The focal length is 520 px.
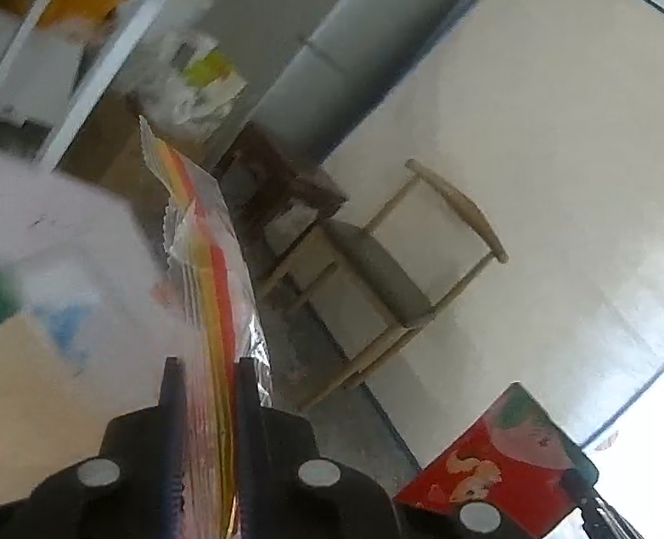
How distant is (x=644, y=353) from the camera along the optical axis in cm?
143.6

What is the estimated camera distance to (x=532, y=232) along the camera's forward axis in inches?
65.42

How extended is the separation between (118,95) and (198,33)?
0.687 metres

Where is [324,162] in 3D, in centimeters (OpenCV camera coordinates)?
(-2.3, -43.2, 209.6)

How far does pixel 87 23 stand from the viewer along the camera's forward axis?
55.27 inches

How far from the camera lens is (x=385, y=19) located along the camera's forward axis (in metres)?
1.844

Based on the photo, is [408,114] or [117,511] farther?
[408,114]

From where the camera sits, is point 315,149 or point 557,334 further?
point 315,149

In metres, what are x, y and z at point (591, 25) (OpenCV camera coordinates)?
(1.039, -0.882, 1.655)

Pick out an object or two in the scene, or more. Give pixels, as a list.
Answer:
- striped wrapper (208, 292)

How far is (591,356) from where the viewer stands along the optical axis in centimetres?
151.0

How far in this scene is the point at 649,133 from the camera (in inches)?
59.71

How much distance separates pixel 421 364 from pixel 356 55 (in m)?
1.161

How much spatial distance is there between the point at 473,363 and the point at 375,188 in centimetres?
73.8

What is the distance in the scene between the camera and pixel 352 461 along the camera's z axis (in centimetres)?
144.7

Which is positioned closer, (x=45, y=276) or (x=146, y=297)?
(x=45, y=276)

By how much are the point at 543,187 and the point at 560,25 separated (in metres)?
0.657

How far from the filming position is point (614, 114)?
1585mm
